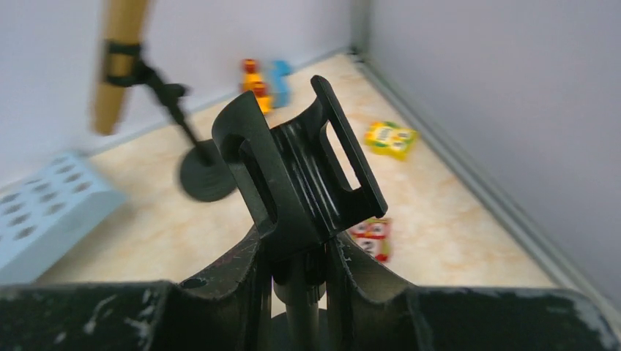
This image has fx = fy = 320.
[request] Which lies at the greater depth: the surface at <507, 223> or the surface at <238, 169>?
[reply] the surface at <507, 223>
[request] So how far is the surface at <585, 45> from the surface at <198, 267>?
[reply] roughly 48.0 centimeters
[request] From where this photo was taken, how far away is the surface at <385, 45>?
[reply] roughly 58.7 centimeters
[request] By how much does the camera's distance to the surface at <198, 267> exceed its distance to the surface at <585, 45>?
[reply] roughly 13.0 centimeters
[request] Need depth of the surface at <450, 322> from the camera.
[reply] roughly 3.2 centimeters
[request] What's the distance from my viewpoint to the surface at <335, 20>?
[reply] roughly 59.9 centimeters
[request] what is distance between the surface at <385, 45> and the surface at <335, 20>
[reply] roughly 10.7 centimeters
